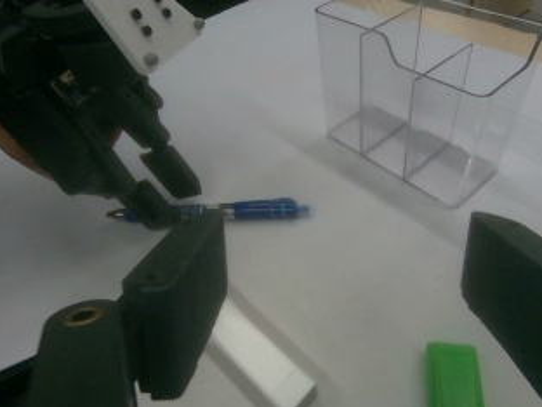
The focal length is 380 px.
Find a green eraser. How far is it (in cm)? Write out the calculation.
Location: (454, 380)
Edge pixels: (426, 382), (479, 378)
Apparent size = sqrt((479 - 426)^2 + (382 - 378)^2) = 53 px
Actual size: about 2.3 cm
Distance = focal length * actual size / apparent size = 380 * 2.3 / 53 = 16.5 cm
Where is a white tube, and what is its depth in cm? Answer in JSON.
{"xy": [259, 357], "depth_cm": 17.9}
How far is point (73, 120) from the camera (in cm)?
18.2
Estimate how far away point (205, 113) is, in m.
0.356
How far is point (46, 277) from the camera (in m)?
0.245
